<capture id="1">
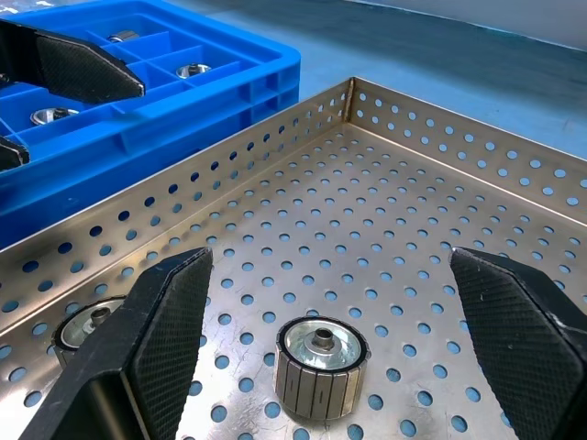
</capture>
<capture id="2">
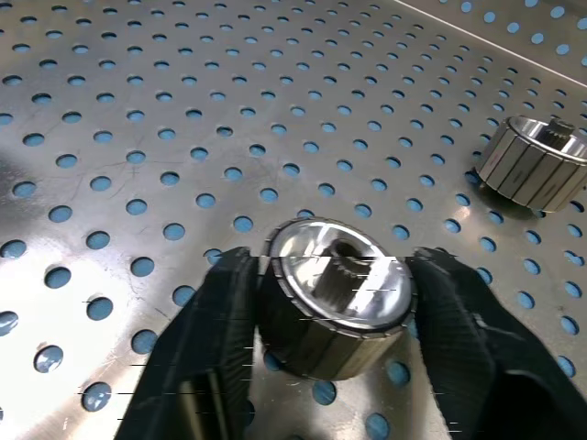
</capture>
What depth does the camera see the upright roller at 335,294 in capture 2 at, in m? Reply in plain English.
Depth: 0.083 m.
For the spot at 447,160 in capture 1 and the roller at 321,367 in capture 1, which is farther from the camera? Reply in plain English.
The farther one is the spot at 447,160 in capture 1.
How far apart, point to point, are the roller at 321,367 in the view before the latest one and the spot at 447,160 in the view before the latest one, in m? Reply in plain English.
I get 0.209 m.
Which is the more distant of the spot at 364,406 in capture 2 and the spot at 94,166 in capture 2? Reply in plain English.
The spot at 94,166 in capture 2 lies farther out.
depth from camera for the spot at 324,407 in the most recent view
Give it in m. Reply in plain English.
About 0.093 m from the camera.
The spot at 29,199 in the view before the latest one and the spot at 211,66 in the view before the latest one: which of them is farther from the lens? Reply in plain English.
The spot at 211,66 in the view before the latest one is more distant.
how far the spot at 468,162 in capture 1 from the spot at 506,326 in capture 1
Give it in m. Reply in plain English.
approx 0.222 m
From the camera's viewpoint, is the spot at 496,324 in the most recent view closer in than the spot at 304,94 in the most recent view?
Yes
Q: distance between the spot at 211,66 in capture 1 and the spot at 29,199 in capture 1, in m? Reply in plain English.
Roughly 0.203 m.
